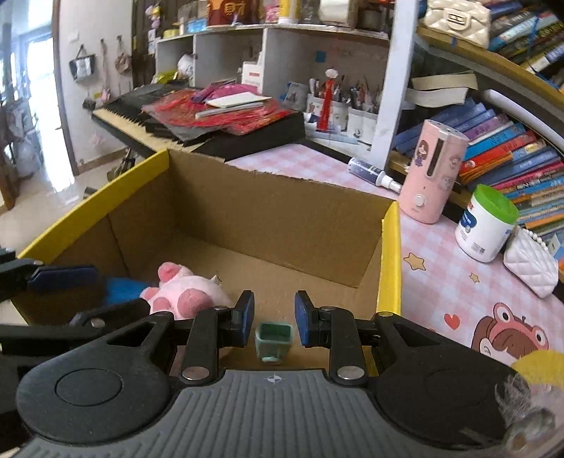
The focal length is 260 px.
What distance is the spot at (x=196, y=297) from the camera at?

6.2 in.

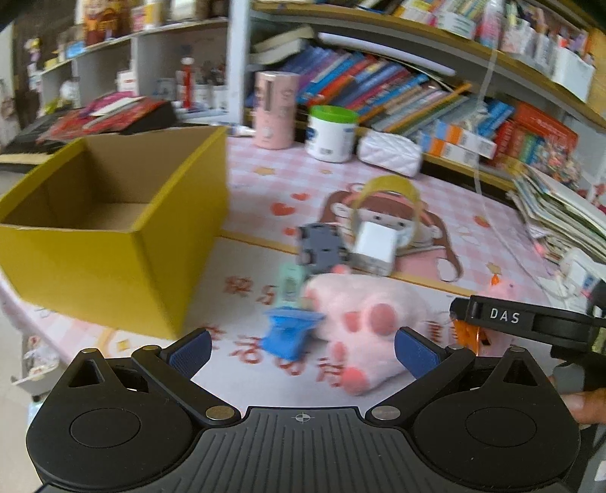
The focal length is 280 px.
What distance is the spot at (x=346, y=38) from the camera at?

18.4 in.

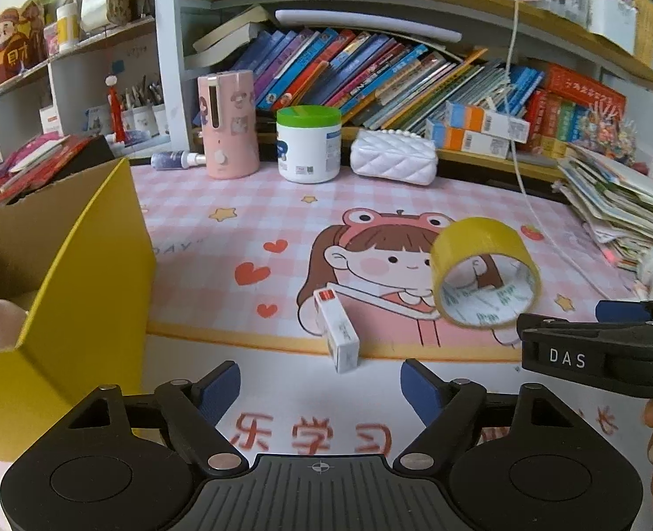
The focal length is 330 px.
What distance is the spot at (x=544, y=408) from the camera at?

2.9 in.

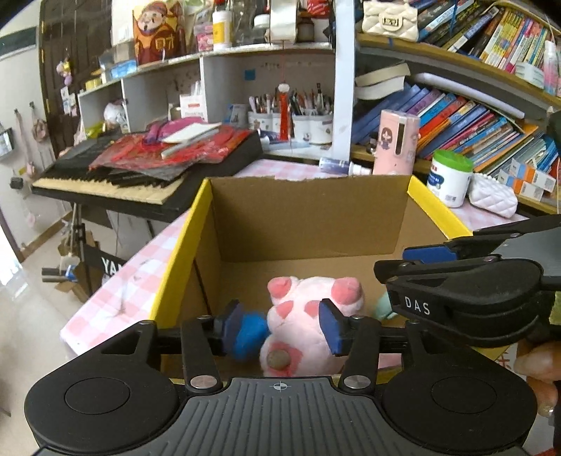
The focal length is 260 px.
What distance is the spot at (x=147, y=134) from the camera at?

25.2 in.

